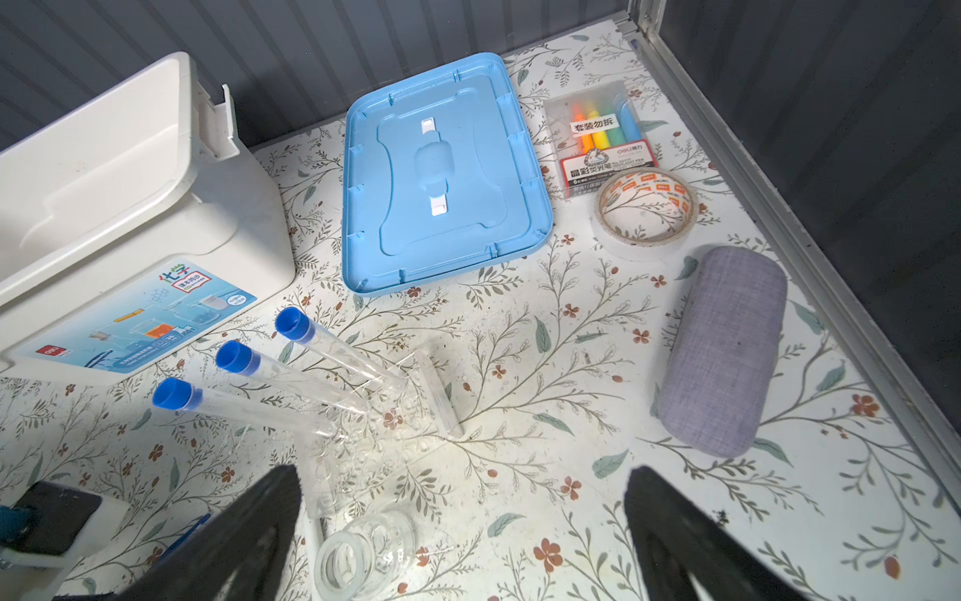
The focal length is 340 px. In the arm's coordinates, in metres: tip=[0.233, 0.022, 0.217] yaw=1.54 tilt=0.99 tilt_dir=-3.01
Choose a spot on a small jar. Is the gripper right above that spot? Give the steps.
Small jar: at (364, 559)
Where the gripper would land: (520, 486)
Gap right in the image ≈ -0.095 m
Gap up in the image ≈ -0.037 m
Image right, in the arm's axes = (cos(yaw), sin(yaw)) = (cos(1.54), sin(1.54)) = (0.031, 1.000)
Image up, in the arm's axes = (-sin(yaw), cos(yaw)) = (-1.000, 0.031)
Move = gap right · image right + gap up · image up = -0.095 · (0.031, 1.000) + (-0.037) · (-1.000, 0.031) = (0.034, -0.096) m
Goal = tip + move = (0.233, 0.022) + (0.034, -0.096) = (0.267, -0.074) m
Distance to move = √(0.034² + (-0.096)²) = 0.102 m
Lined up (within 0.02 m)? 0.102 ≥ 0.02, so no
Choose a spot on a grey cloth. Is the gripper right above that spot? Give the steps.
Grey cloth: at (722, 353)
Where the gripper would land: (520, 486)
Gap right in the image ≈ 0.155 m
Gap up in the image ≈ 0.076 m
Image right, in the arm's axes = (cos(yaw), sin(yaw)) = (cos(1.54), sin(1.54)) = (0.031, 1.000)
Image up, in the arm's axes = (-sin(yaw), cos(yaw)) = (-1.000, 0.031)
Move = gap right · image right + gap up · image up = 0.155 · (0.031, 1.000) + 0.076 · (-1.000, 0.031) = (-0.071, 0.157) m
Goal = tip + move = (0.233, 0.022) + (-0.071, 0.157) = (0.162, 0.179) m
Distance to move = √((-0.071)² + 0.157²) = 0.172 m
Lined up (within 0.02 m)? 0.172 ≥ 0.02, so no
